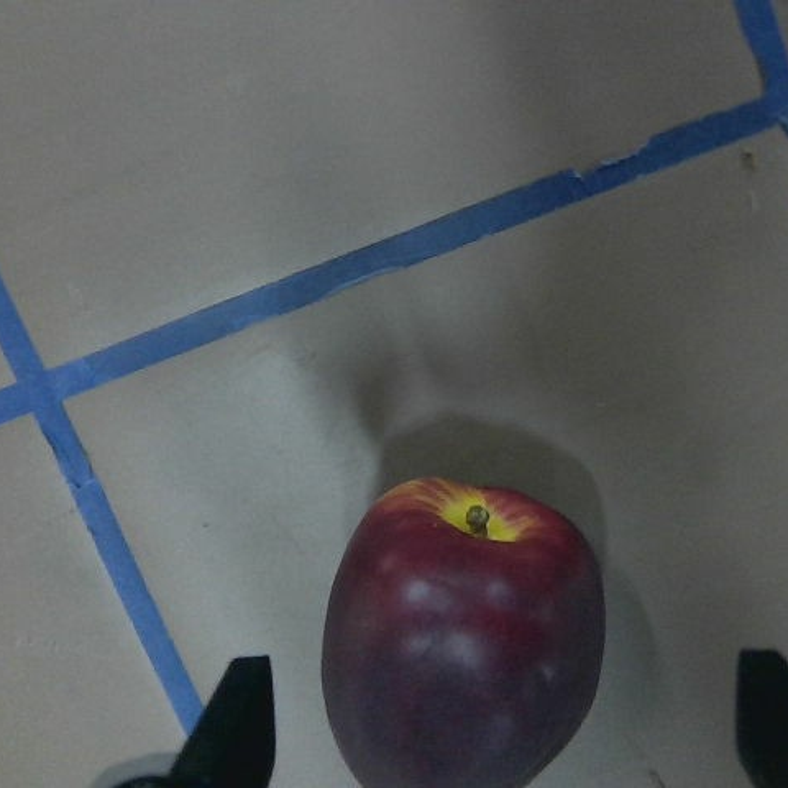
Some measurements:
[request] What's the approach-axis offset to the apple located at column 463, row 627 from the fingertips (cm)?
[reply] 1.9
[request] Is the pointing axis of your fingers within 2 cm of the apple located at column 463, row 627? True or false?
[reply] True.
